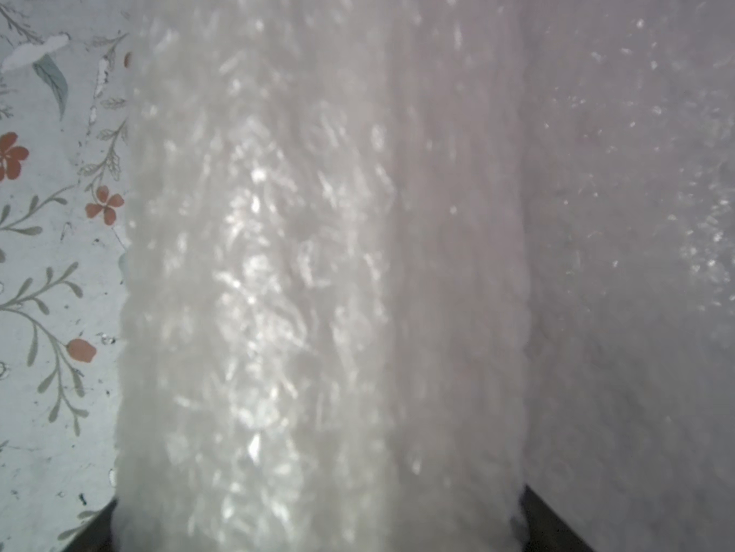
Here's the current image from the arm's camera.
Camera distance of the surface at (67, 52)?
A) 50 millimetres
B) 147 millimetres
C) 85 millimetres
B) 147 millimetres
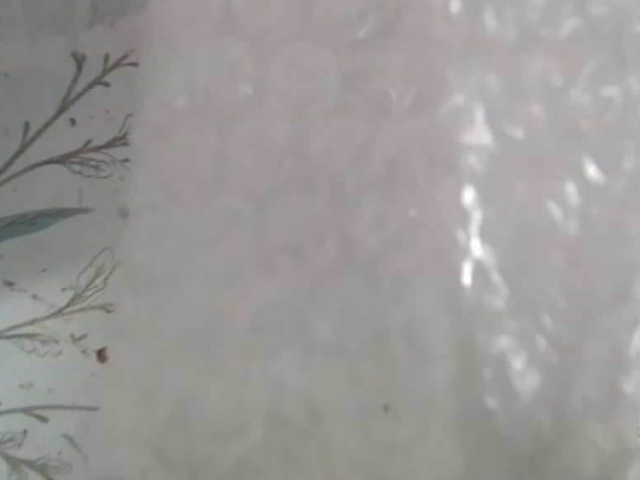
Camera distance of the surface at (56, 290)?
A) 82 millimetres
B) 280 millimetres
C) 44 millimetres
D) 151 millimetres
D) 151 millimetres
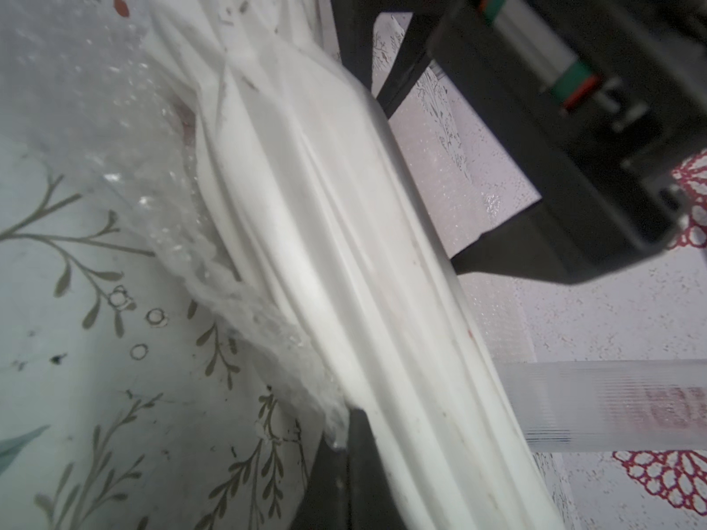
Camera distance of the surface at (127, 296)?
A) 100 millimetres
B) 21 millimetres
C) 220 millimetres
D) 45 millimetres
A) 100 millimetres
